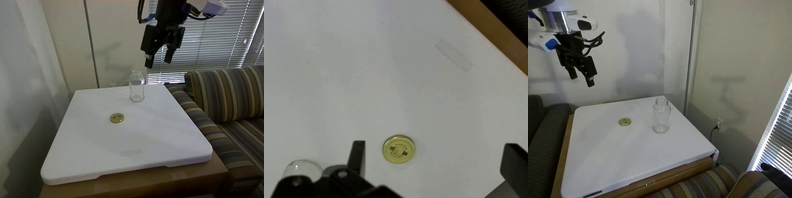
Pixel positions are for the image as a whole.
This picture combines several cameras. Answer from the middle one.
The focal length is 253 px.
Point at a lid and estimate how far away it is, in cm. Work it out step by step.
Pixel: (398, 149)
Edge pixels: (382, 149), (415, 149)
Apparent size = 415 − 382 = 33 px
True size ≈ 6.8 cm
Depth = focal length × true size ÷ apparent size = 253 × 6.8 ÷ 33 = 52.1 cm
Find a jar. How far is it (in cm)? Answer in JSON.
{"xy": [303, 167], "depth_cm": 51.5}
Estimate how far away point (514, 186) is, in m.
0.14
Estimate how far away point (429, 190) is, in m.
0.59
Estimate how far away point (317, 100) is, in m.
0.46
